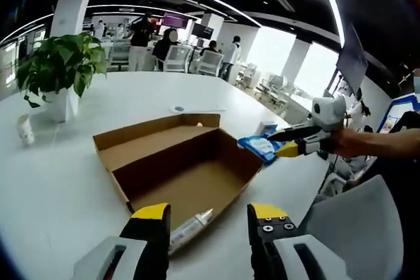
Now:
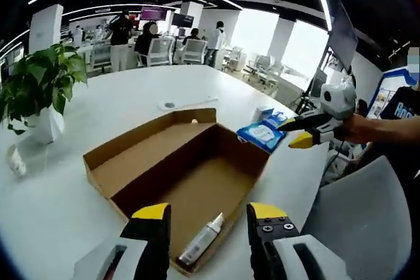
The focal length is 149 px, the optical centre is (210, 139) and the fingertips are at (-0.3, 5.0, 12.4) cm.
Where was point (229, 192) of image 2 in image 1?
[221, 192]
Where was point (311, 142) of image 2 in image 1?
[297, 152]
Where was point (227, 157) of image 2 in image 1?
[225, 162]
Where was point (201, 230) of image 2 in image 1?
[188, 219]
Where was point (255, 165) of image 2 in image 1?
[249, 171]
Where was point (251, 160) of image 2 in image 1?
[247, 165]
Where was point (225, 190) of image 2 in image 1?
[219, 190]
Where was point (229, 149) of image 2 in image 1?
[228, 156]
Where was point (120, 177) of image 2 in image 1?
[125, 157]
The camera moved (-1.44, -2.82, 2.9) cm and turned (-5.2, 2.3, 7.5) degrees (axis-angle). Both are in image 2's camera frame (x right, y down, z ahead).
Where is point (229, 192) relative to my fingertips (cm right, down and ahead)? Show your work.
Match in image 1: (221, 192)
Lens distortion: small
Without the rotation = (221, 192) rotated by (5.2, -2.3, -7.5) degrees = (221, 176)
Disparity in y = 176 - 192 = -16 px
Pixels from centre = 176 - 139 = 37 px
Depth = (focal length * move down - pixels from centre * move ahead) / disparity = (149 * (-2.82) - 37 * 2.9) / (-16) = (-420.18 - 107.3) / (-16) = -527.48 / (-16) = 33.0 cm
Right of the camera: about 4.4 cm
Down from the camera: about 12.2 cm
Offset = (right, down, depth) - fingertips = (4.4, 12.2, 33.0) - (-0.3, 5.0, 12.4) = (4.7, 7.2, 20.6) cm
If I closed now, would that point be between the fingertips? no
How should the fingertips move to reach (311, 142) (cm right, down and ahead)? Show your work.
Match in image 1: (297, 152)
Lens distortion: too large to triangulate
Depth by eye: about 22.9 cm
Right of the camera: about 18.7 cm
Down from the camera: about 0.6 cm
Offset = (right, down, depth) - fingertips = (18.7, 0.6, 22.9) - (-0.3, 5.0, 12.4) = (19.0, -4.4, 10.5) cm
If I closed now, would that point be between the fingertips? no
